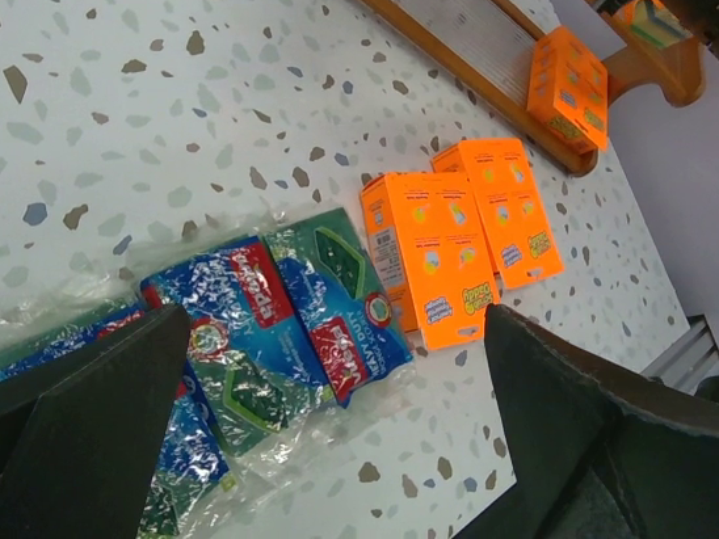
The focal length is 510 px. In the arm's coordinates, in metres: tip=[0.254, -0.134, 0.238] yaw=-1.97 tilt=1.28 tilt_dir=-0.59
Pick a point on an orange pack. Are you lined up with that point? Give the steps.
Orange pack: pixel (428, 253)
Going straight down, the gripper lands at: (157, 379)
Gap right in the image ~ 0.197 m
Gap up in the image ~ 0.110 m
Image right, in the arm's axes = (cos(yaw), sin(yaw)) = (cos(-1.97), sin(-1.97)) = (-0.389, -0.921)
Image up, in the arm's axes = (-sin(yaw), cos(yaw)) = (0.921, -0.389)
Move = gap right * image right + gap up * image up = 0.197 * (-0.389, -0.921) + 0.110 * (0.921, -0.389) = (0.025, -0.224) m
Goal = tip + move = (0.254, -0.134) + (0.025, -0.224) = (0.279, -0.358) m
Distance to move = sqrt(0.025**2 + (-0.224)**2) = 0.225 m
Lined up (within 0.02 m)? 0.225 >= 0.02, so no
